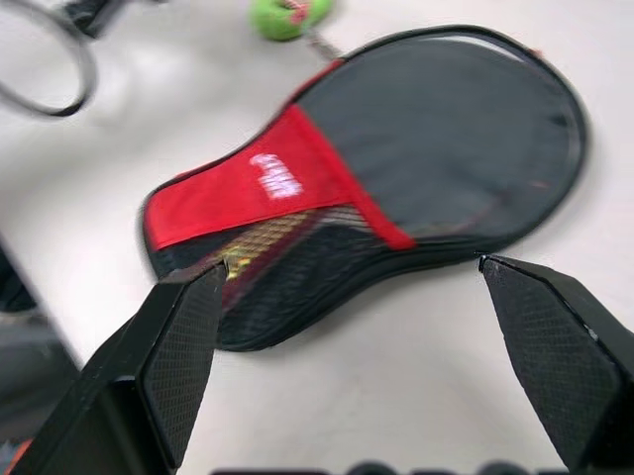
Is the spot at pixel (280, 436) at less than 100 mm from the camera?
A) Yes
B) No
B) No
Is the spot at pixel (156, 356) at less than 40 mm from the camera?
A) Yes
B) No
B) No
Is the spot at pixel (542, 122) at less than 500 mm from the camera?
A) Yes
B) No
A) Yes
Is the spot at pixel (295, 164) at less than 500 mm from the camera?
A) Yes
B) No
A) Yes
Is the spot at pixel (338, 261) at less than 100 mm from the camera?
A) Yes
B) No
B) No
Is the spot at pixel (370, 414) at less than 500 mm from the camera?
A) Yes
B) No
A) Yes
